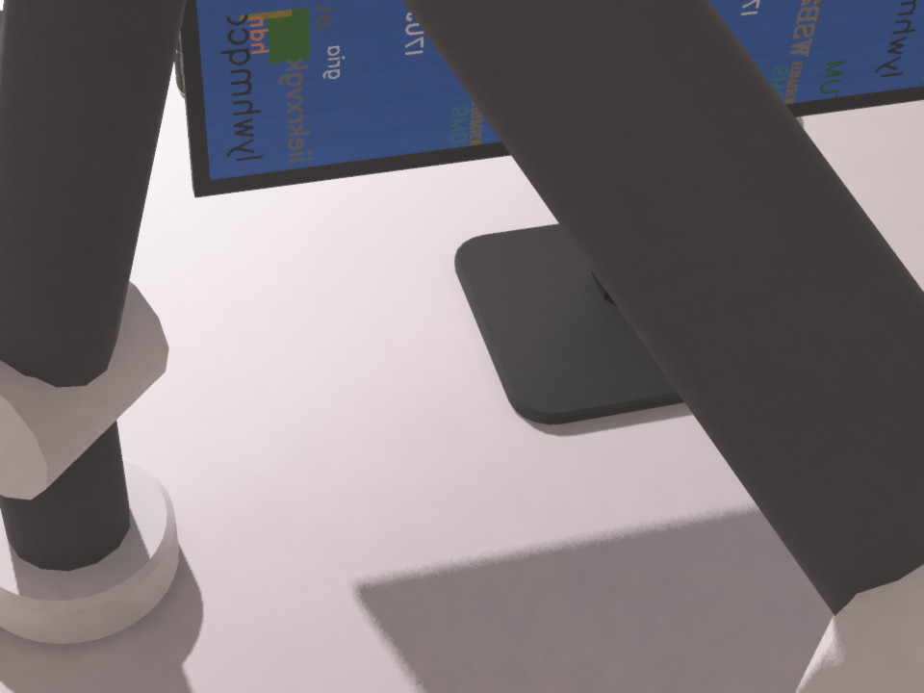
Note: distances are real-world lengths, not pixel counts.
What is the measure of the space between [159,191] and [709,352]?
77.3 centimetres

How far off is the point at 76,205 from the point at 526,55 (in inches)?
11.58

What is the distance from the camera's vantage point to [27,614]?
32.13 inches

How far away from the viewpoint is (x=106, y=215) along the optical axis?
2.117 ft

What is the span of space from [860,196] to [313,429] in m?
0.437

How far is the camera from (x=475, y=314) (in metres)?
1.018

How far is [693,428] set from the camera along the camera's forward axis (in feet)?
3.171

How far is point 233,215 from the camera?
1.088 meters

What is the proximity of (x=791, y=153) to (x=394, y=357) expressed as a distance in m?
0.625

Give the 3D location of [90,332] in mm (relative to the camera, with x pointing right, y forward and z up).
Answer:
(-162, 707, 6)

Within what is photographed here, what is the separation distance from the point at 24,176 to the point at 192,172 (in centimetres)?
23.9

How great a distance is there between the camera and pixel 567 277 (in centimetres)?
104.3

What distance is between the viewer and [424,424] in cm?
95.8

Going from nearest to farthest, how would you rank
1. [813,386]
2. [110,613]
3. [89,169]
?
[813,386] < [89,169] < [110,613]

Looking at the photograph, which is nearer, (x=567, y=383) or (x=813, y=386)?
(x=813, y=386)

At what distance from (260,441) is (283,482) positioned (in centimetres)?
3.5

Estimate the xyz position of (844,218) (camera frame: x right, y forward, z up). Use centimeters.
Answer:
(9.1, 38.4, 3.0)

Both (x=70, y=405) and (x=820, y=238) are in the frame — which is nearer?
(x=820, y=238)

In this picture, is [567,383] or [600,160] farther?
[567,383]

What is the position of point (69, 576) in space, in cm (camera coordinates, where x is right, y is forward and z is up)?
(-19.9, 82.4, -11.7)

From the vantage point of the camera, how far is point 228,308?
3.354ft

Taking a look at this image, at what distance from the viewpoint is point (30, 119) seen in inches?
23.71

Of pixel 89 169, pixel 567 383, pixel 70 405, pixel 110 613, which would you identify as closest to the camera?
pixel 89 169
